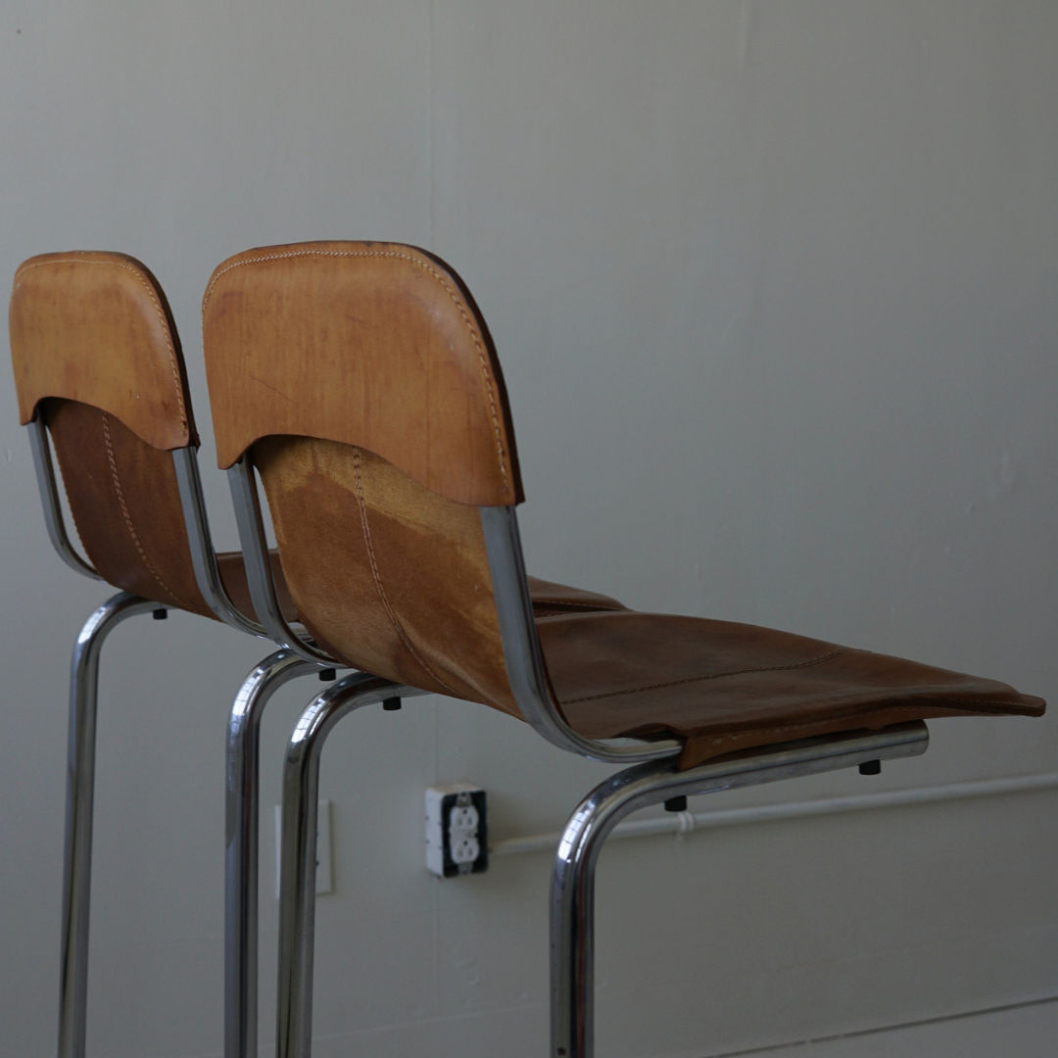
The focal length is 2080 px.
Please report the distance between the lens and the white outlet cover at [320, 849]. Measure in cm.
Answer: 249.1 cm.
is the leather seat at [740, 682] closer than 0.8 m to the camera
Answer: No.
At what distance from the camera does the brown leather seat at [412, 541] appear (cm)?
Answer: 135.7 cm.
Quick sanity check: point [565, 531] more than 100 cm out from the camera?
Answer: Yes.
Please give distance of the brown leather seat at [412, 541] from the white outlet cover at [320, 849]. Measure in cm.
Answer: 120.8 cm.
